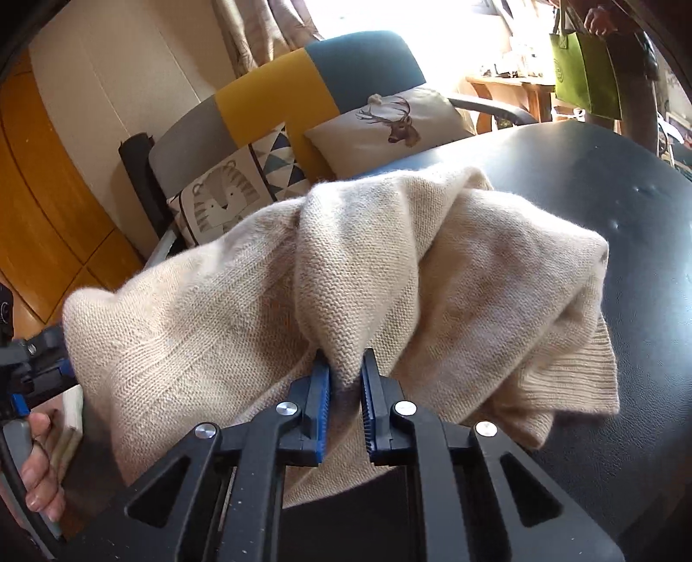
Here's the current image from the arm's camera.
I need the actual distance from the spot at 299,292 to the spot at 417,391, not the on-screen one. Use a full sentence. Answer: From the spot at 299,292 to the spot at 417,391 it is 8.2 centimeters.
Let me know whether the spot at 417,391 is farther from the camera than 6 centimeters. Answer: Yes
dist the spot at 353,396 to the spot at 528,350? Use a full sentence. Answer: The distance from the spot at 353,396 to the spot at 528,350 is 8.8 centimeters.
Now determine: the spot at 242,432 or the spot at 528,350, which is farther from the camera? Use a full sentence. Answer: Between the spot at 528,350 and the spot at 242,432, the one that lies farther from the camera is the spot at 528,350.
The spot at 242,432 and the spot at 129,183: distance? Use a full sentence. Answer: In the real scene, the spot at 242,432 and the spot at 129,183 are separated by 150.4 centimeters, point to point.
How far is the spot at 299,292 from where the picture was taken? Use a full sentence. Answer: The range from the camera to the spot at 299,292 is 11.6 centimeters.
Is the spot at 353,396 further away from the camera than the spot at 129,183? Answer: No
distance from camera to the spot at 549,335? Use a full sentence. Answer: The depth of the spot at 549,335 is 10.6 centimeters.
